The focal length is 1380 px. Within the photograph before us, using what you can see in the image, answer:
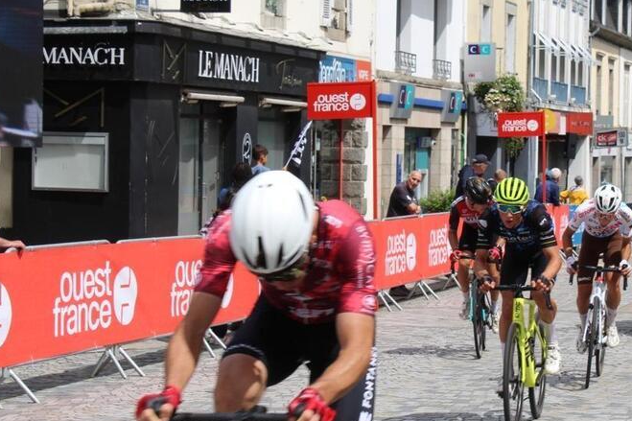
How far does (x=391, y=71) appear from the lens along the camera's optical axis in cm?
3130

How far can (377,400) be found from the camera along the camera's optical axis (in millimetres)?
10763

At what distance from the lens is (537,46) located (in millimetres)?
44640

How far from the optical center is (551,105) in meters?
47.2

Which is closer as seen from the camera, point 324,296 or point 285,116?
point 324,296

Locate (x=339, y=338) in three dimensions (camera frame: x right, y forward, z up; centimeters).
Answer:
(8, 465, -43)

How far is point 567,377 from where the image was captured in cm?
1206

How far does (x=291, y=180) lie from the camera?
434 centimetres

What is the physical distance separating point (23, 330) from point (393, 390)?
299 centimetres

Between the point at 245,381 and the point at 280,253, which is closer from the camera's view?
the point at 280,253

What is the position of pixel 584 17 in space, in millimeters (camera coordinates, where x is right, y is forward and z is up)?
(10740, 54825, 7716)

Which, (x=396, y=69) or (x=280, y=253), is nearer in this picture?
(x=280, y=253)

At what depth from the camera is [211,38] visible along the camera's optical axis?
2229 centimetres

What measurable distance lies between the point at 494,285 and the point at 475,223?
2979mm

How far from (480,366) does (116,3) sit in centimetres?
983

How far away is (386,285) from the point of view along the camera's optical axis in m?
18.3

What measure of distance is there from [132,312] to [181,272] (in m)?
1.00

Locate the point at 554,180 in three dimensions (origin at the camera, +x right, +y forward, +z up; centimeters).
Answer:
(503, 2890, 63)

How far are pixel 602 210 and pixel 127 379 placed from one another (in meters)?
4.46

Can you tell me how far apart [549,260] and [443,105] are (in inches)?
976

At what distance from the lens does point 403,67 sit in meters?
32.3

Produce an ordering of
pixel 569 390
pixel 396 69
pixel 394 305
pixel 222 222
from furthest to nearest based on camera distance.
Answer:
pixel 396 69 → pixel 394 305 → pixel 569 390 → pixel 222 222

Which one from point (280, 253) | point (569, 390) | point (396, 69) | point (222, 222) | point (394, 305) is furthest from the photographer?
point (396, 69)
